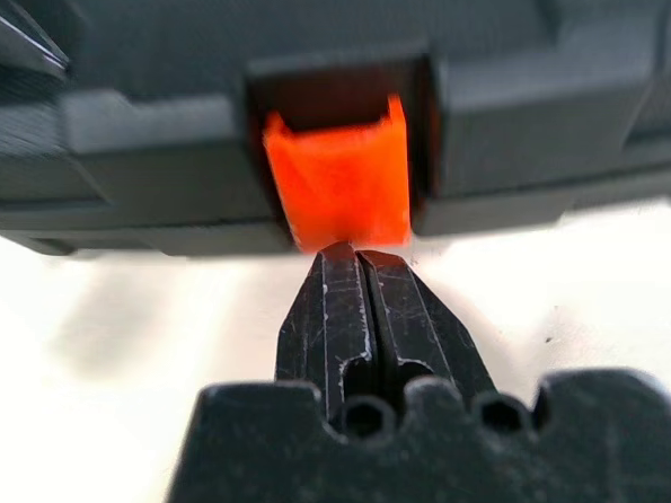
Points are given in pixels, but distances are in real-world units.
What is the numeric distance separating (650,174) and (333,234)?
0.218ft

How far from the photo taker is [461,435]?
0.06m

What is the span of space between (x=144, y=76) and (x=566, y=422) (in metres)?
0.09

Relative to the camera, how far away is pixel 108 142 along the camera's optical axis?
0.262 feet

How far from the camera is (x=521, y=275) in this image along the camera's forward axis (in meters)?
0.12

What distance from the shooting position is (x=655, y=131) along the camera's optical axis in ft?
0.27

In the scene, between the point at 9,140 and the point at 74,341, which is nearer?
the point at 9,140

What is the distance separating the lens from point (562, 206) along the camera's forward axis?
101mm

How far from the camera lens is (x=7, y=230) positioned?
4.10 inches

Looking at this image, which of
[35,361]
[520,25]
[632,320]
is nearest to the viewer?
[520,25]

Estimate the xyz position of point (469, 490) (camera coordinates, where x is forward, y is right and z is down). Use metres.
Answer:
(0.049, 0.015, 0.026)

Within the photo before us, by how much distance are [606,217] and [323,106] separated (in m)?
0.09

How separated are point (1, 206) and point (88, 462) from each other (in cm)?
6.9

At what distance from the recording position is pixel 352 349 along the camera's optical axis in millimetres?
66

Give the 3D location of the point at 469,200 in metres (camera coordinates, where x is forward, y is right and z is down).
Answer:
(0.090, 0.027, -0.010)

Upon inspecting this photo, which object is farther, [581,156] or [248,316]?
[248,316]

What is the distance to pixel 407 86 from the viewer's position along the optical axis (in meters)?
0.08

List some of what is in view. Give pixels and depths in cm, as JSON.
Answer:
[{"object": "latch", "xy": [340, 178], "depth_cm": 8.8}]
